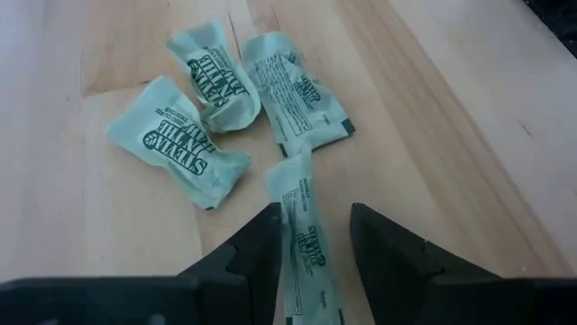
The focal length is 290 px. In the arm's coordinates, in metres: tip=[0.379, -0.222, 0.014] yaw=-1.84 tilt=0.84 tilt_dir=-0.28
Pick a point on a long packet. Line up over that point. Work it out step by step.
Long packet: pixel (302, 226)
Spot straight below the gripper: (317, 216)
Offset right in the image: about -0.006 m
Offset up in the image: about -0.005 m
Image right, in the arm's axes = (cos(yaw), sin(yaw)) = (cos(-1.84), sin(-1.84)) = (-0.266, -0.964)
Image up, in the arm's axes = (-sin(yaw), cos(yaw)) = (0.964, -0.266)
Move = offset right * image right + offset up * image up = -0.006 * (-0.266, -0.964) + (-0.005) * (0.964, -0.266) = (-0.003, 0.007) m
Goal = tip + move = (0.379, -0.222) + (-0.003, 0.007) = (0.376, -0.215) m
Distance to move = sqrt((-0.003)^2 + 0.007^2) = 0.008 m
Lined up to begin with (within 0.02 m)? 0.008 < 0.02, so yes
